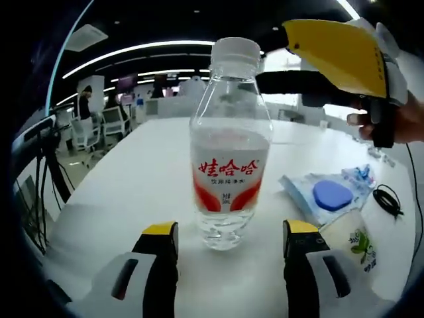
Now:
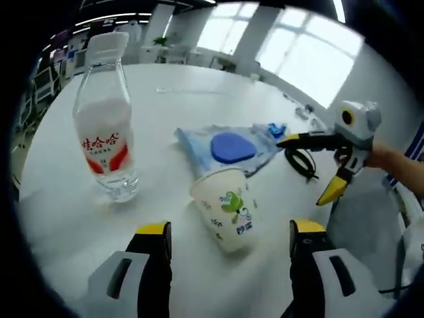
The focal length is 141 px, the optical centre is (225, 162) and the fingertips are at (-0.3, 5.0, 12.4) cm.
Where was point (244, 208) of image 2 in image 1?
[370, 246]
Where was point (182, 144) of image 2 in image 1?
[289, 192]
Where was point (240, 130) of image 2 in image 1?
[334, 177]
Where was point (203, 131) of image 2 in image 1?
[305, 179]
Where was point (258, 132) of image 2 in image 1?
[349, 177]
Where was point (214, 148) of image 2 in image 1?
[318, 196]
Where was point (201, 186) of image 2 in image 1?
[326, 233]
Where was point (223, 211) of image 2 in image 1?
[353, 253]
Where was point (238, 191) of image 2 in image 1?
[363, 230]
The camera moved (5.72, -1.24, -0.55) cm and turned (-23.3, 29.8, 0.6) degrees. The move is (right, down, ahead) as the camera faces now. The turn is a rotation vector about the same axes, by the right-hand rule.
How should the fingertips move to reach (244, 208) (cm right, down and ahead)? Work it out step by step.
Same point in image 1: (370, 246)
Lens distortion: too large to triangulate
Depth: about 13.2 cm
Right of the camera: about 1.9 cm
Down from the camera: about 4.5 cm
From the fingertips = (right, down, depth) - fingertips = (1.9, 4.5, 13.2) - (-0.3, 5.0, 12.4) = (2.2, -0.5, 0.8) cm
Between the fingers? maybe
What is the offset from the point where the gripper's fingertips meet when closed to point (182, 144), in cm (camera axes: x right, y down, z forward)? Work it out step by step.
Same point in image 1: (289, 192)
Lens distortion: too large to triangulate
Depth: about 22.3 cm
Right of the camera: about -7.1 cm
Down from the camera: about -3.1 cm
From the fingertips = (right, down, depth) - fingertips = (-7.1, -3.1, 22.3) - (-0.3, 5.0, 12.4) = (-6.8, -8.1, 9.9) cm
Between the fingers? no
